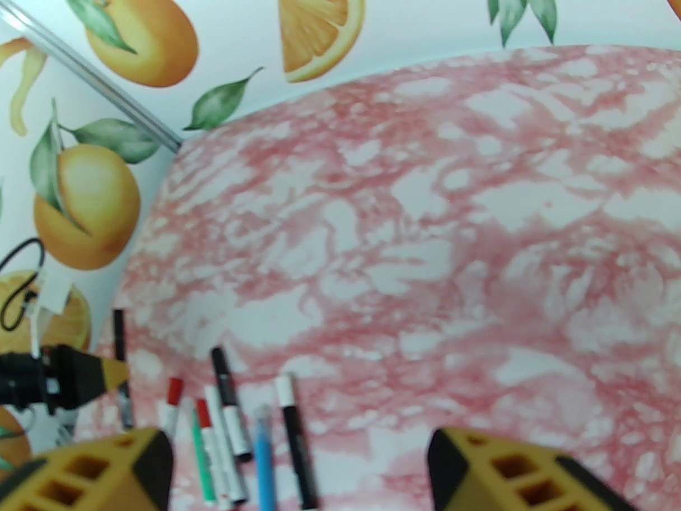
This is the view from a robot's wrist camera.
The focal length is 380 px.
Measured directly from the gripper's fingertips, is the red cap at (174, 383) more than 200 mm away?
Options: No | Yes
Yes
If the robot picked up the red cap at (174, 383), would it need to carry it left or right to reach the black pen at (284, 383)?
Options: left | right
right
